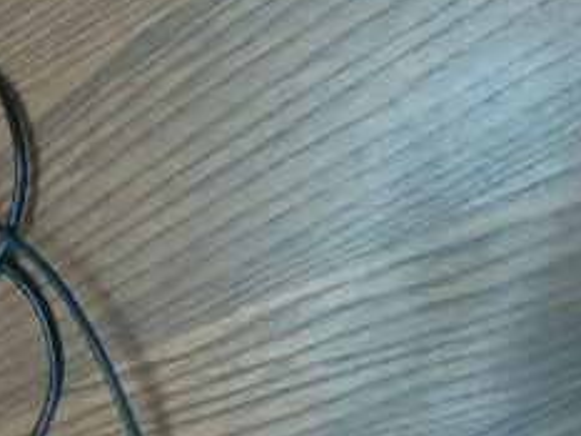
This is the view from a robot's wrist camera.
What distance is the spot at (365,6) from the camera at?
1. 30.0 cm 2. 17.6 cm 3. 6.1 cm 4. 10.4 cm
1
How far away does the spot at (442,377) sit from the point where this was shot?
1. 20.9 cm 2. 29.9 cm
2
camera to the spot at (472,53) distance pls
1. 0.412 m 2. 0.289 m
2
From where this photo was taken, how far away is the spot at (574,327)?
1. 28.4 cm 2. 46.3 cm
1
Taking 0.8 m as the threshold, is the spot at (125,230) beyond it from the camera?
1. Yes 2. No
2
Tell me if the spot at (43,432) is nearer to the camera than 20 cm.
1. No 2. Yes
1
